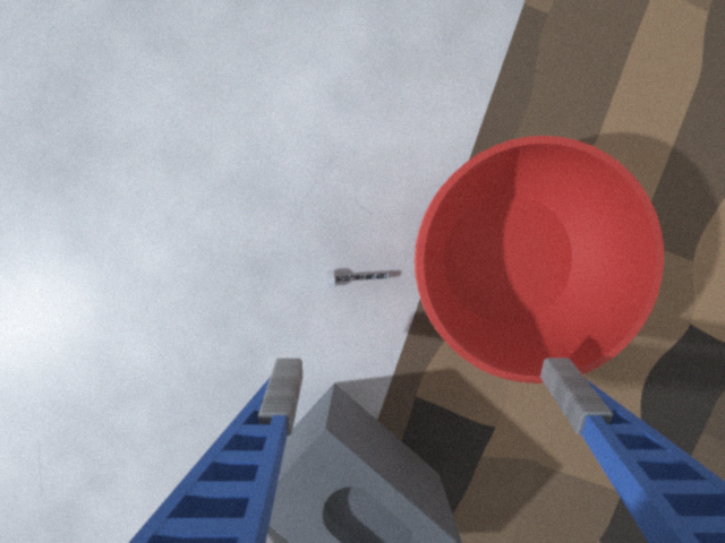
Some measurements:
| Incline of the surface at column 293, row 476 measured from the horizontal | 0 degrees |
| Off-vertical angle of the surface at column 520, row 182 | 43 degrees |
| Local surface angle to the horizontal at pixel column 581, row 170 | 77 degrees |
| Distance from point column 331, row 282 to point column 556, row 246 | 4 in |
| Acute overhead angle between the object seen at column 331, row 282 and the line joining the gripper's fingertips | 4 degrees |
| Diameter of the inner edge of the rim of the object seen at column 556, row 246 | 3 in |
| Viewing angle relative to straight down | 3 degrees |
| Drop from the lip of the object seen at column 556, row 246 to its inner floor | 1 in |
